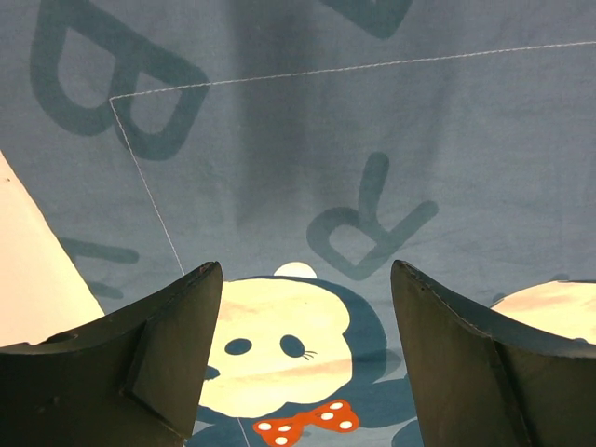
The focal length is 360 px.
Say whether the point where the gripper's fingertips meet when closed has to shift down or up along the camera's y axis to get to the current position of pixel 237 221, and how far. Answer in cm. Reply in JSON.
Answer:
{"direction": "up", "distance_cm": 2.0}

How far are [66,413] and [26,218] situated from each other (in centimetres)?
13.4

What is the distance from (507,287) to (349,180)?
117mm

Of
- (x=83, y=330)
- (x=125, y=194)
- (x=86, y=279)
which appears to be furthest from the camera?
(x=86, y=279)

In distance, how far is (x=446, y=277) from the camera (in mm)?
194

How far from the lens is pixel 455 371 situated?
8.3 centimetres

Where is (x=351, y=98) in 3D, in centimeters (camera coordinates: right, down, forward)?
(1.8, -4.8, 13.7)

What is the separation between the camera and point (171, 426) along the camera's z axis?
0.311 ft

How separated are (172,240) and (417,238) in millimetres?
117

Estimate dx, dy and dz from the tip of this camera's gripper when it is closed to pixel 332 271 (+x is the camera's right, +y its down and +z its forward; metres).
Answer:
(0.015, 0.005, 0.038)

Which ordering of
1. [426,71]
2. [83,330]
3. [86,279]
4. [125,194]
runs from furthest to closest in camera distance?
[86,279]
[125,194]
[426,71]
[83,330]

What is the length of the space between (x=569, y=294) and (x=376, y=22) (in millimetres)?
189

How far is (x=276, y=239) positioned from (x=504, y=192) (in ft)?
0.353

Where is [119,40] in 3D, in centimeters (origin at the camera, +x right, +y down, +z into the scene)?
(-6.2, -6.2, 12.1)

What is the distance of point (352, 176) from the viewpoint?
0.157m

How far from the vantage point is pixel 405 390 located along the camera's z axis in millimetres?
256

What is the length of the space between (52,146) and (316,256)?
0.121 meters

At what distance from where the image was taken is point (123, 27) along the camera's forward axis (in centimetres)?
11.9

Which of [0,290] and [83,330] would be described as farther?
[0,290]

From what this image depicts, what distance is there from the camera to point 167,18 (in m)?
0.119

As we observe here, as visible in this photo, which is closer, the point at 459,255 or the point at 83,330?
the point at 83,330

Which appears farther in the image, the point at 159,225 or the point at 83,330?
the point at 159,225

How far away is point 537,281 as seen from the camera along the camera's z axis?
7.90 inches

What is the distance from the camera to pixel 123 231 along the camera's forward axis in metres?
0.165

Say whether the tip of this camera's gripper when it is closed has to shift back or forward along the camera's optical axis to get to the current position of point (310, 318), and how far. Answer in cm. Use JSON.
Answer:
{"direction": "forward", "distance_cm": 5.6}

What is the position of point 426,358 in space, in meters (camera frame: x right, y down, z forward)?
(0.036, 0.039, 0.105)

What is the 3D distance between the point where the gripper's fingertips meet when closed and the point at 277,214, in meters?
0.031
